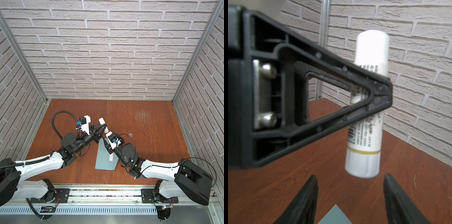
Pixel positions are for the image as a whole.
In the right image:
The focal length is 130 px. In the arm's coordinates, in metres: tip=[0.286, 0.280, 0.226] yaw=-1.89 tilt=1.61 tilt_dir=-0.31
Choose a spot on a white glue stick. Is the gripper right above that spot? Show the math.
White glue stick: pixel (365, 135)
Where the gripper would land: (348, 181)
Offset right in the image ≈ 0.005 m
Offset up in the image ≈ 0.002 m
Image right, in the arm's axes = (cos(yaw), sin(yaw)) = (cos(-1.89), sin(-1.89)) = (-0.314, -0.949)
Image up, in the arm's axes = (-sin(yaw), cos(yaw)) = (0.949, -0.314)
Move = offset right * image right + offset up * image up = 0.005 * (-0.314, -0.949) + 0.002 * (0.949, -0.314) = (0.000, -0.005) m
Target = tip + move = (0.286, 0.280) + (0.000, -0.005) = (0.286, 0.275) m
Distance to move = sqrt(0.000^2 + (-0.005)^2) = 0.005 m
Lined up (within 0.02 m)? 0.005 < 0.02, so yes
